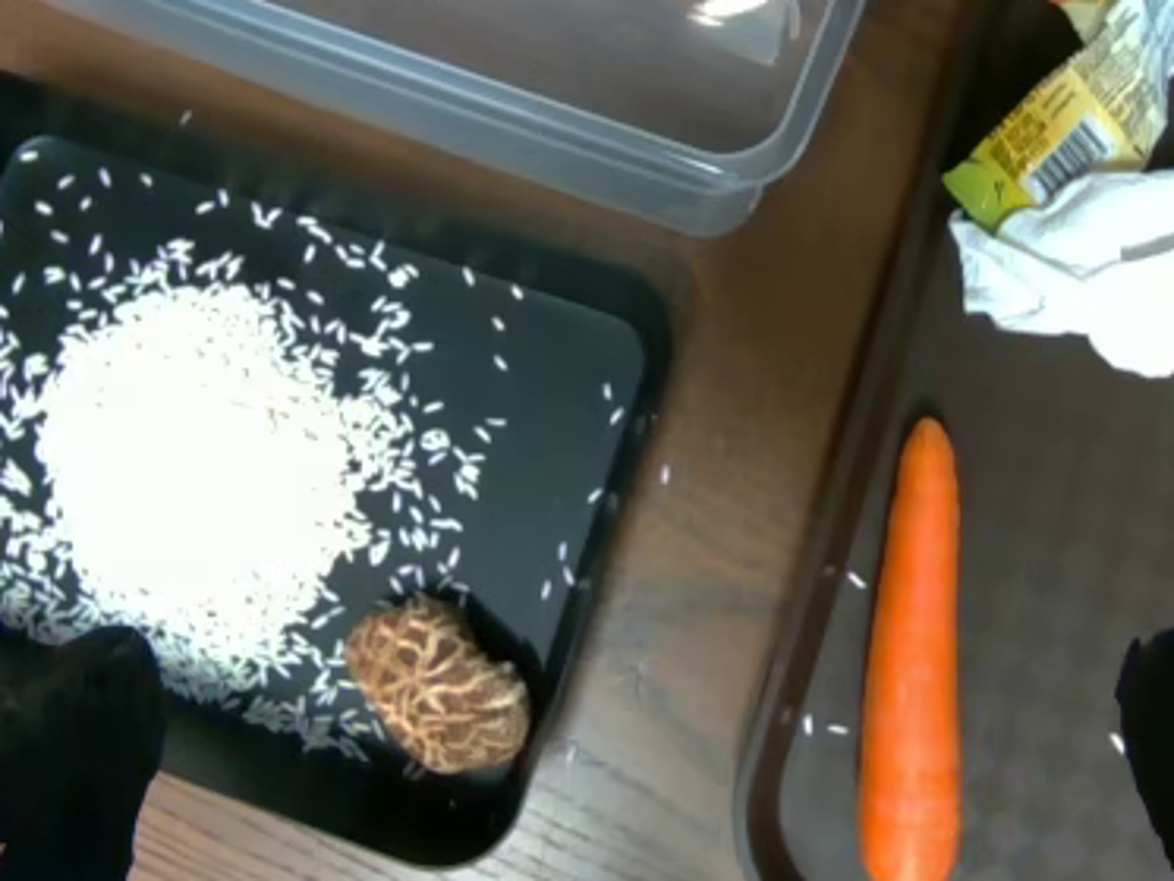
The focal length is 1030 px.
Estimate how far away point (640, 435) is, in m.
0.350
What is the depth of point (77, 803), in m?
0.082
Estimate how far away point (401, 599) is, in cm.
34.1
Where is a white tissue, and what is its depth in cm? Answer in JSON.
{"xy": [1100, 269], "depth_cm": 32.5}
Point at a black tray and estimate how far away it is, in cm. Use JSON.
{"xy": [429, 822], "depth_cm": 32.0}
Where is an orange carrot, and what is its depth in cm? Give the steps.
Pixel: (911, 781)
Endpoints: (870, 652), (955, 652)
Apparent size = 955 − 870 = 85 px
Actual size ≈ 2.6 cm
Depth = focal length × actual size / apparent size = 1030 × 2.6 / 85 = 31.5 cm
